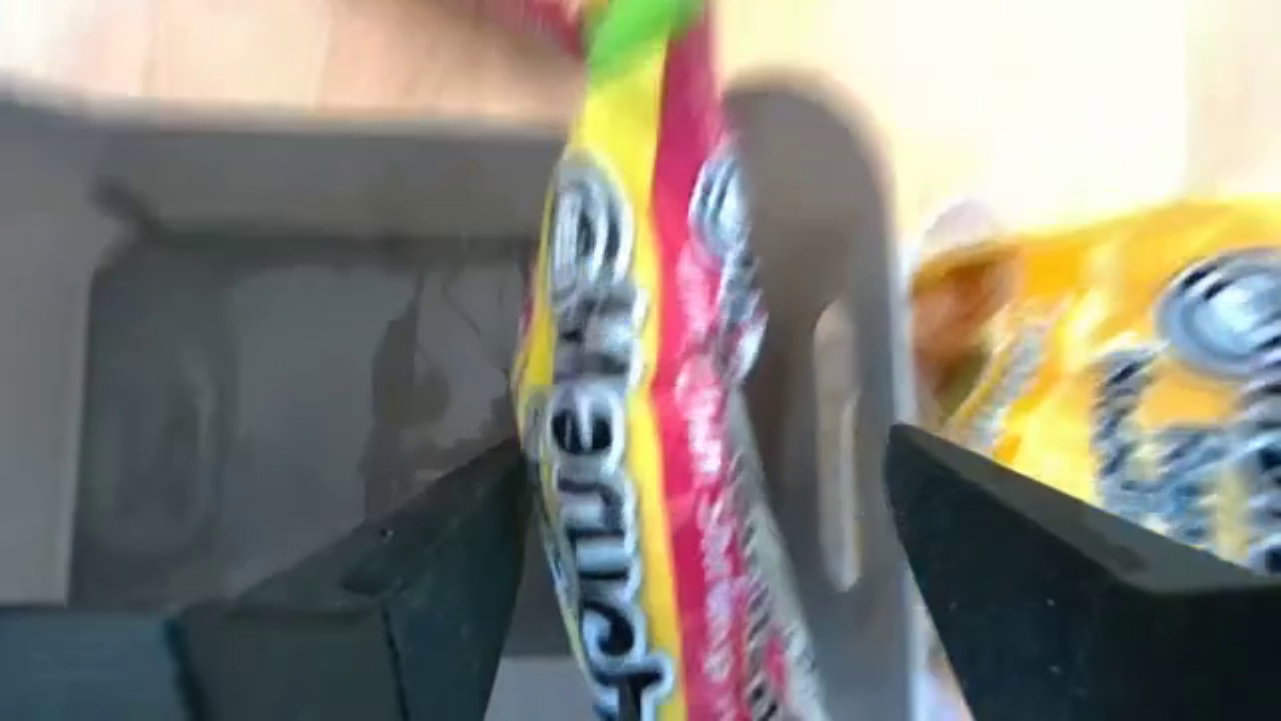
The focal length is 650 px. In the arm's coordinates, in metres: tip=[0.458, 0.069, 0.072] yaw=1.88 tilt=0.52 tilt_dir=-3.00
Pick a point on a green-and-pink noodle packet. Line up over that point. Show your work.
Green-and-pink noodle packet: pixel (631, 401)
Where the gripper would land: (705, 475)
Error right in the image ~ -0.015 m
Error up in the image ~ 0.010 m
Image right, in the arm's axes = (cos(yaw), sin(yaw)) = (cos(1.88), sin(1.88)) = (-0.304, 0.953)
Image up, in the arm's axes = (-sin(yaw), cos(yaw)) = (-0.953, -0.304)
Move = error right * image right + error up * image up = -0.015 * (-0.304, 0.953) + 0.010 * (-0.953, -0.304) = (-0.005, -0.017) m
New position = tip + move = (0.458, 0.069) + (-0.005, -0.017) = (0.453, 0.052) m
Distance to move = sqrt((-0.005)**2 + (-0.017)**2) = 0.018 m
Lined up before moving (within 0.02 m)? 0.018 < 0.02, so yes
